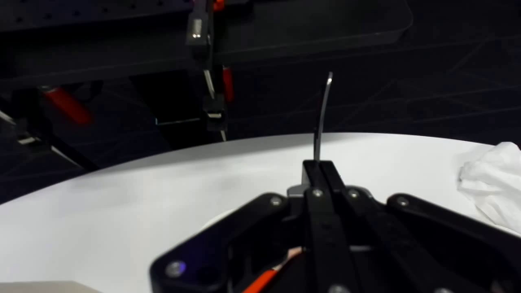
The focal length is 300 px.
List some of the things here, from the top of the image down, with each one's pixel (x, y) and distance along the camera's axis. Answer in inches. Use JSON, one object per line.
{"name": "orange object", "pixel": [60, 97], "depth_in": 14.9}
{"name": "white crumpled napkin", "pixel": [492, 181], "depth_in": 14.2}

